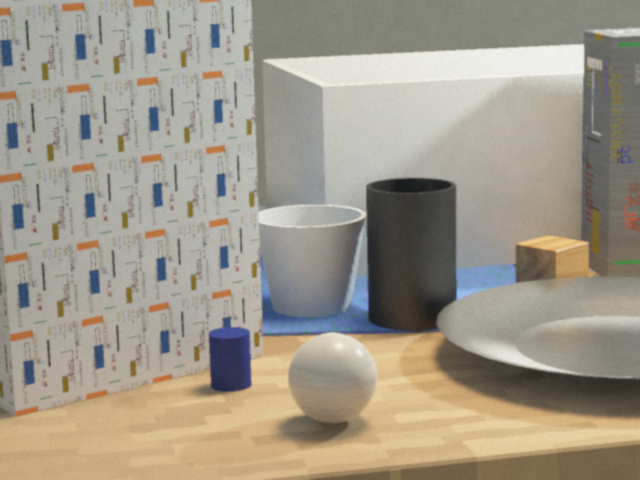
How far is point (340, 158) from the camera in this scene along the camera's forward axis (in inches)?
50.15

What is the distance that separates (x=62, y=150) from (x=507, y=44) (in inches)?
145.43

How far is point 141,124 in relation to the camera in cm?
98.5

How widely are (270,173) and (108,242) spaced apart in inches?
21.06

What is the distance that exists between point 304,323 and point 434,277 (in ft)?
0.36

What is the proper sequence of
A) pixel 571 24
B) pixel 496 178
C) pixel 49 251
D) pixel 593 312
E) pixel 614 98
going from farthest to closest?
pixel 571 24 > pixel 496 178 > pixel 614 98 > pixel 593 312 > pixel 49 251

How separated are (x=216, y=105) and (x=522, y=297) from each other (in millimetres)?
301

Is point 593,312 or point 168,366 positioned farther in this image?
point 593,312

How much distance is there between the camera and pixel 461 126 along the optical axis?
4.246ft

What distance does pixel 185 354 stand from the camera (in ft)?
3.40

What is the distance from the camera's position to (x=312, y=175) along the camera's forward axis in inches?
51.97

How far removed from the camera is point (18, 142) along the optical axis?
932mm

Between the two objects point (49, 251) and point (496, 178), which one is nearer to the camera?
point (49, 251)

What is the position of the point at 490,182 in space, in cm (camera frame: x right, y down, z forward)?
(15.2, -5.1, 131.1)

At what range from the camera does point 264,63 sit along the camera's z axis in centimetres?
149.4

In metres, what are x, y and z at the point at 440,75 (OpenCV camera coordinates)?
(0.126, -0.173, 1.543)

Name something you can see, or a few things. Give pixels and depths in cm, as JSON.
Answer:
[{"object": "cylinder", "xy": [230, 359], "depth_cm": 99.7}, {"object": "ball", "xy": [332, 378], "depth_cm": 90.5}]

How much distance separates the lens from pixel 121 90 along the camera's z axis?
0.97 m
